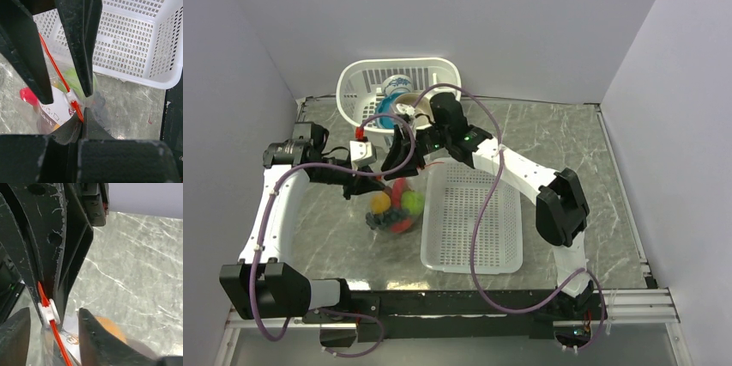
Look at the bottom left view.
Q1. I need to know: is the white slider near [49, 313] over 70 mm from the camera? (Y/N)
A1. Y.

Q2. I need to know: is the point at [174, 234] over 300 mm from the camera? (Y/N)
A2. Y.

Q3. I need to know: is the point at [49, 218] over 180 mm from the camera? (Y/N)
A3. N.

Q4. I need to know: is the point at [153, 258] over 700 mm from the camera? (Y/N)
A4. N.

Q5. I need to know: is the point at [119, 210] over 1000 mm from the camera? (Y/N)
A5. N.

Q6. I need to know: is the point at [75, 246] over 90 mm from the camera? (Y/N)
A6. Y.

